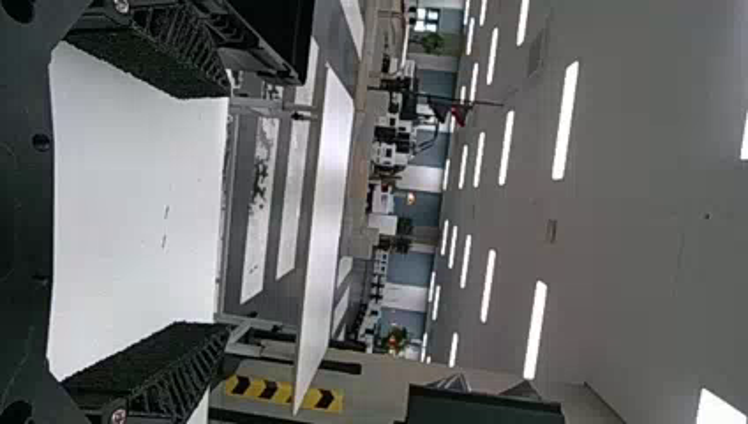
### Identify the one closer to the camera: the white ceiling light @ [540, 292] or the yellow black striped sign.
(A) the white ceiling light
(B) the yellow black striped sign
B

